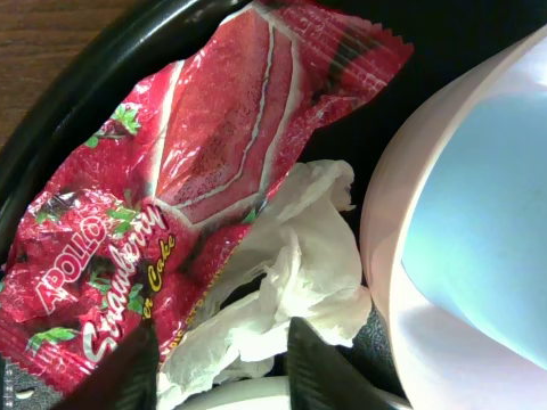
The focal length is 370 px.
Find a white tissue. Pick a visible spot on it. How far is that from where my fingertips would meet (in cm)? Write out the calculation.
Where the fingertips would meet: pixel (222, 336), depth ≈ 9.5 cm
White tissue: pixel (296, 246), depth ≈ 9.9 cm
Ahead = object depth - fingertip depth = 9.9 - 9.5 = 0.4 cm
Right of the fingertips ≈ 2.0 cm
Down from the fingertips ≈ -2.3 cm
Distance = √(ahead² + right² + down²) = √(0.4² + 2.0² + (-2.3)²) = 3.1 cm
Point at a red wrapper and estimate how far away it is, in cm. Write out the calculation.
Position in the image: (141, 214)
Edges: (106, 122), (245, 234)
Apparent size = √((245 - 106)² + (234 - 122)²) = 179 px
True size ≈ 4.8 cm
Depth = focal length · true size / apparent size = 370 · 4.8 / 179 = 9.9 cm
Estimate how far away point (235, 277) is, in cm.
10.3
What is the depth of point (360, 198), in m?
0.124
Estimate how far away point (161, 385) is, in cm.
10.7
